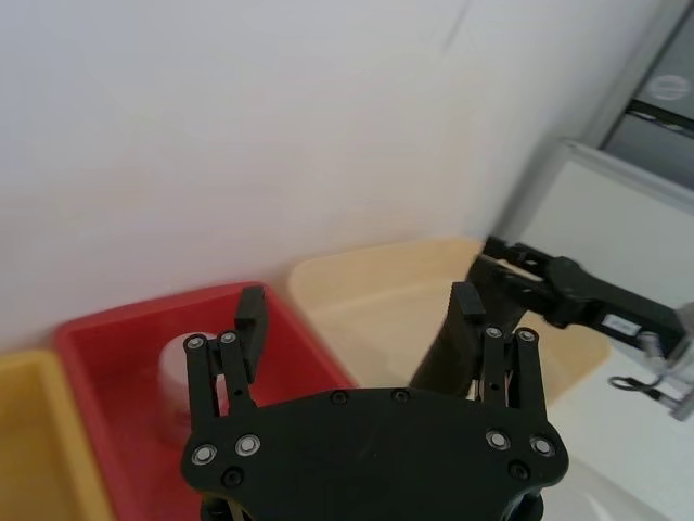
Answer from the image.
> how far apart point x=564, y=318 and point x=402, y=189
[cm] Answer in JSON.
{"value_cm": 30.4}
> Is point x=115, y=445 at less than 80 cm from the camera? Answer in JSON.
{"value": true}
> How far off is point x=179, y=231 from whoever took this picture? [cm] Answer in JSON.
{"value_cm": 33.6}
